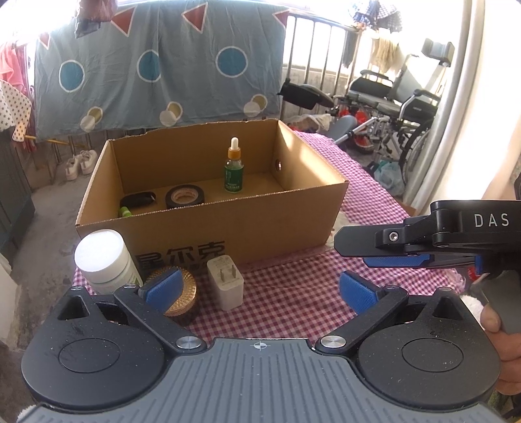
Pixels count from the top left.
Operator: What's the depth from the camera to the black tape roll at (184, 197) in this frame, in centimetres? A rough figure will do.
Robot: Somewhere near 38 cm.
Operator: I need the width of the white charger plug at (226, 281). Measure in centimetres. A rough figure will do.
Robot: Maybe 3 cm.
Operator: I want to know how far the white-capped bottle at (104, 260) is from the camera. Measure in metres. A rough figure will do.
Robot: The camera is 0.17 m from the white-capped bottle at (104, 260).
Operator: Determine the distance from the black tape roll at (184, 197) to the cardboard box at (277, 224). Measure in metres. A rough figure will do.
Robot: The distance is about 0.18 m.
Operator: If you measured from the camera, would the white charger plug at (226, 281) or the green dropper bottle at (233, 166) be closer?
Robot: It looks like the white charger plug is nearer.
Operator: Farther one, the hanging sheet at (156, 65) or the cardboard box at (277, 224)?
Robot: Looks like the hanging sheet.
